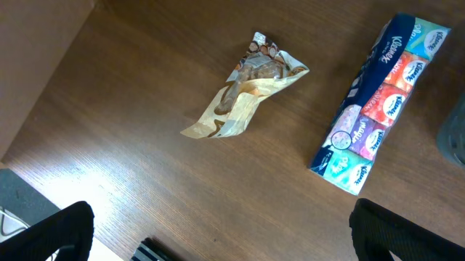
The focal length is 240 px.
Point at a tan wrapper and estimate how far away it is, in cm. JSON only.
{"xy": [207, 127], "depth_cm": 40.7}
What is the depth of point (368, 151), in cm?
32.6
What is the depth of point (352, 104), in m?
0.338
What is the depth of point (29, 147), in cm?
48.2
